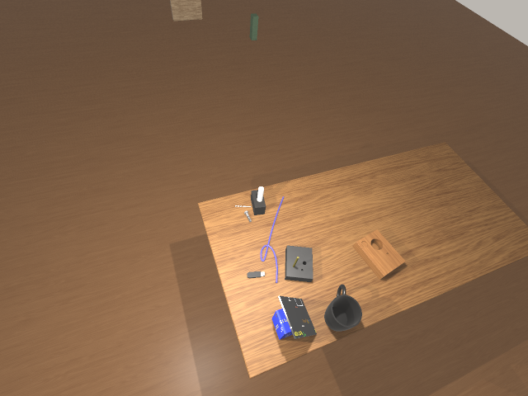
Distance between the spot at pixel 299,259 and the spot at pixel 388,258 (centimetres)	28
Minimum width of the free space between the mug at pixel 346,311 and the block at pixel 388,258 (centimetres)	14
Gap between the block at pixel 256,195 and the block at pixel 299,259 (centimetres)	14
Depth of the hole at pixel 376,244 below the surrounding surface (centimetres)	3
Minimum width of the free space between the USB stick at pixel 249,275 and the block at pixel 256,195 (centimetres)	20
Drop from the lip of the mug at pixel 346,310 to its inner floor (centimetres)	8
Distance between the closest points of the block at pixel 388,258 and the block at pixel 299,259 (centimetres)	15
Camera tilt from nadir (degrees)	35
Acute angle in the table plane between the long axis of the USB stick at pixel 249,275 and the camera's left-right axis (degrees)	7
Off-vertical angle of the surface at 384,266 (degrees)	90
